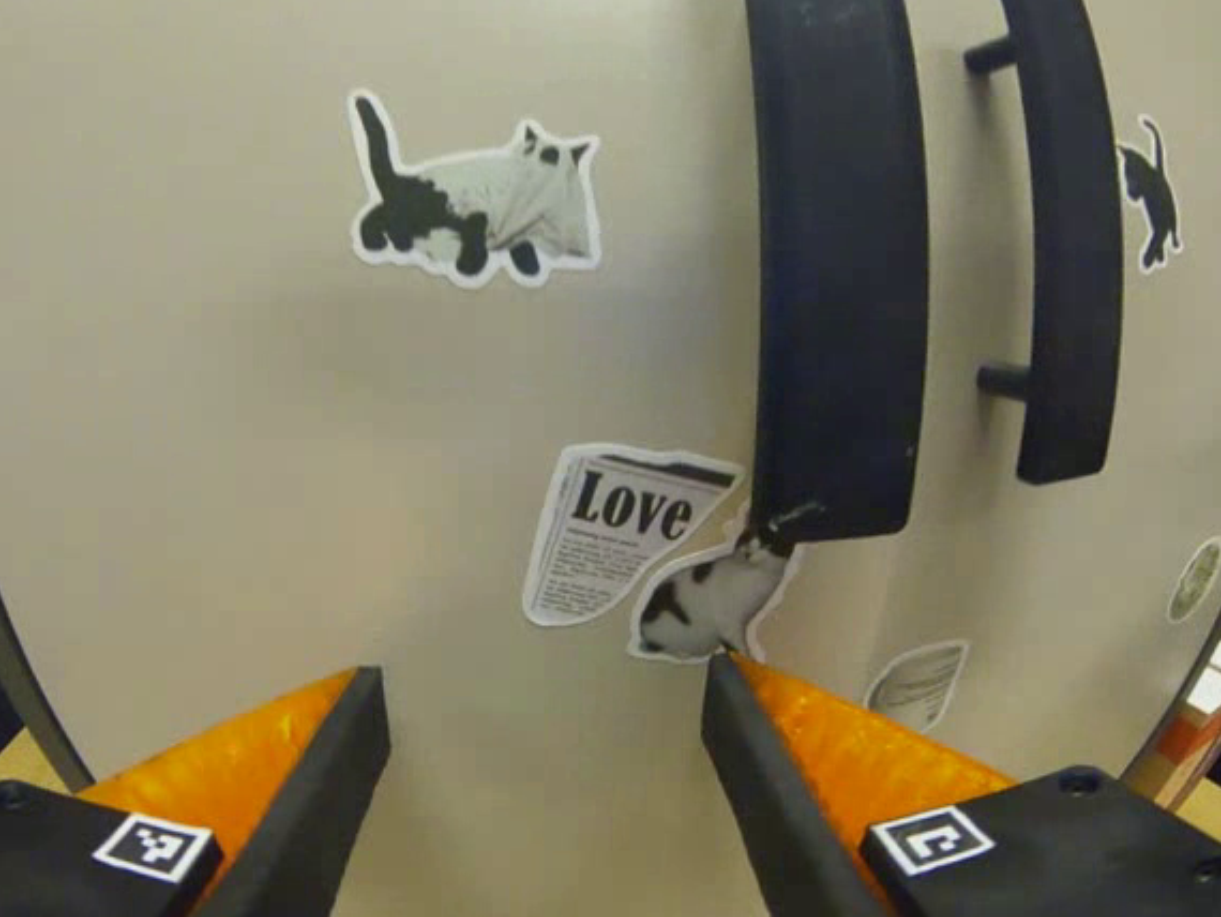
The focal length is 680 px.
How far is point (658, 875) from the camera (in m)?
0.176
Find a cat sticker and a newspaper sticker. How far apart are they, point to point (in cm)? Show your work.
Cat sticker: pixel (476, 198), depth: about 14.4 cm
Newspaper sticker: pixel (611, 530), depth: about 15.5 cm
Offset in the image plane: about 9.0 cm
Depth offset = 15.5 - 14.4 = 1.1 cm
Total distance = sqrt(offset in the image plane^2 + depth offset^2) = sqrt(9.0^2 + 1.1^2) = 9.1 cm
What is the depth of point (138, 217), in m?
0.141
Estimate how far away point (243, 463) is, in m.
0.150
